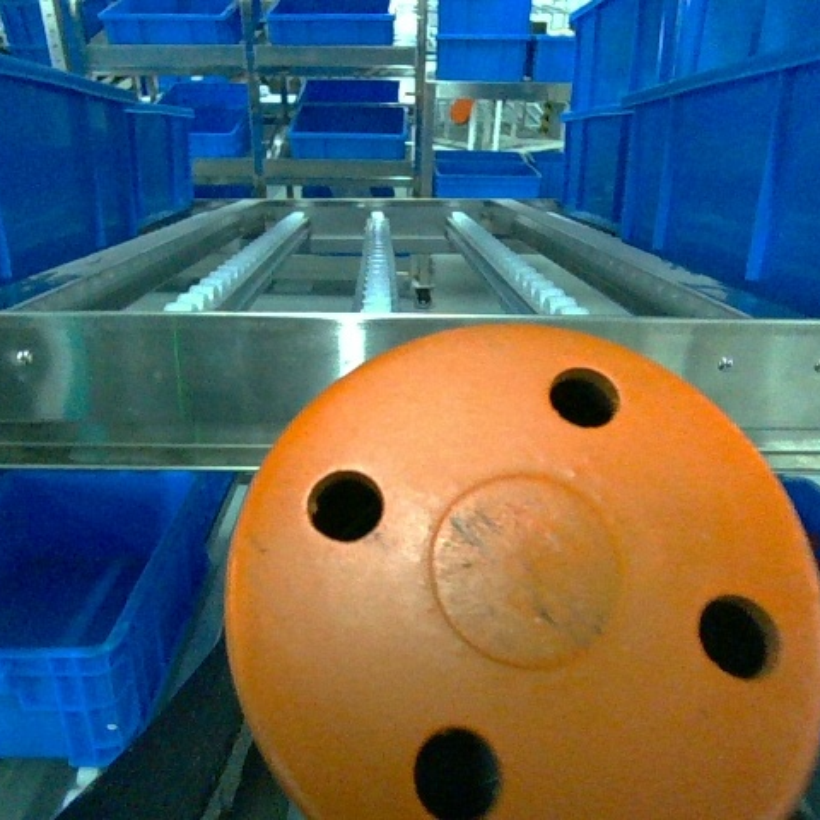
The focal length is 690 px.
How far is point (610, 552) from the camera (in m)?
0.07
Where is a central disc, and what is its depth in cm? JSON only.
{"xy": [523, 573], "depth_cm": 7.0}
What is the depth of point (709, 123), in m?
0.57
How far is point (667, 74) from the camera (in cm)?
80.7
